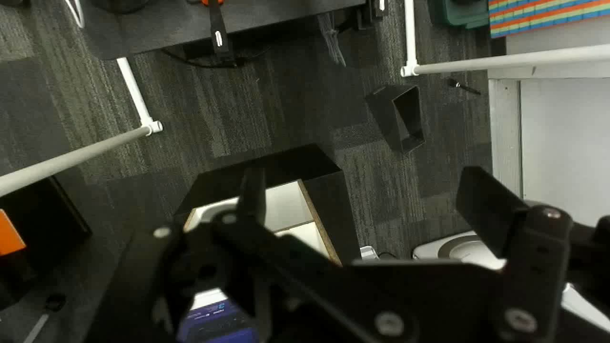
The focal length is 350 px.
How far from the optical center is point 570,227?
10.6 cm

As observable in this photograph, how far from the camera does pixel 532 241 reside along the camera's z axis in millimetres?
91

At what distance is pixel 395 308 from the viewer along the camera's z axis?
7.0 cm

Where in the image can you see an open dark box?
(383, 112)

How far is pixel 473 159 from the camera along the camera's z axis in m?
1.334

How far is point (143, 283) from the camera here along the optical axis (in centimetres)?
8.6

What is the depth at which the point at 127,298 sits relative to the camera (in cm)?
8.2

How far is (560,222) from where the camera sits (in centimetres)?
10.8

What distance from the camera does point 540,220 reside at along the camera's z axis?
109 millimetres
